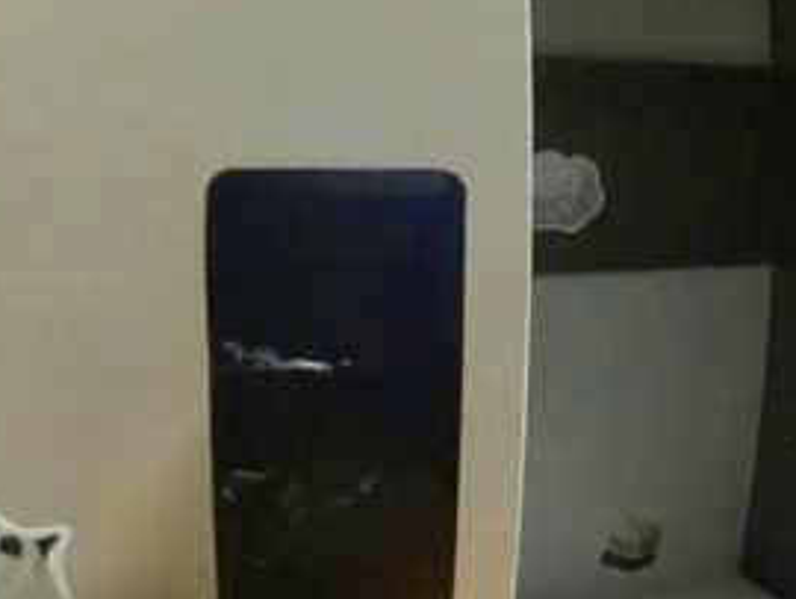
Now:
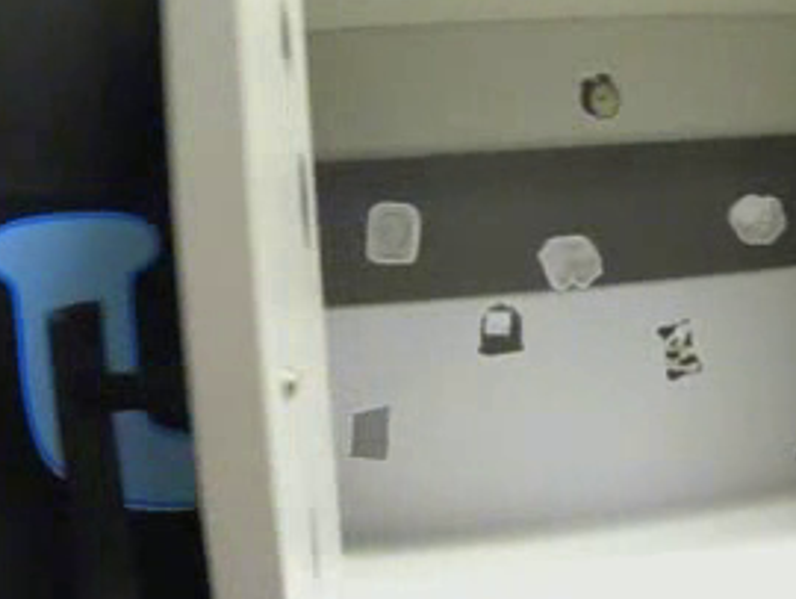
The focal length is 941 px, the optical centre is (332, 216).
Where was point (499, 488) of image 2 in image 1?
hidden
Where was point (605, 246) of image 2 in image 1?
hidden
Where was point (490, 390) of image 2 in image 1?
hidden
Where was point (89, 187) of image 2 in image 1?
out of view
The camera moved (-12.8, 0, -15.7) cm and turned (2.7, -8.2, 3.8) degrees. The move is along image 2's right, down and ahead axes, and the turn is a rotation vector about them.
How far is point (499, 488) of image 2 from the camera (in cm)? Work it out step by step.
In image 1: hidden, so can't triangulate
Depth ≈ 65.7 cm
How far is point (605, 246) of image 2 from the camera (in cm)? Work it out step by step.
In image 1: hidden, so can't triangulate
Depth ≈ 66.2 cm
